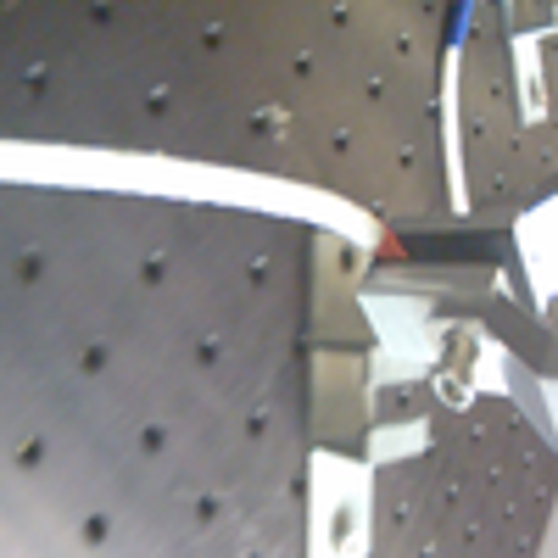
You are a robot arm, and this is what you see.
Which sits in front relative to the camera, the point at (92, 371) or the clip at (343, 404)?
the point at (92, 371)
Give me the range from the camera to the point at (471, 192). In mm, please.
258mm
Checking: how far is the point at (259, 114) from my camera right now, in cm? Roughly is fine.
18cm
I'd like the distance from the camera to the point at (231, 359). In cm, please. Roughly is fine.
18cm
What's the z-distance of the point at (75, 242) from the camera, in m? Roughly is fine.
0.15m
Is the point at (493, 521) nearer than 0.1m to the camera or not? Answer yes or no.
no
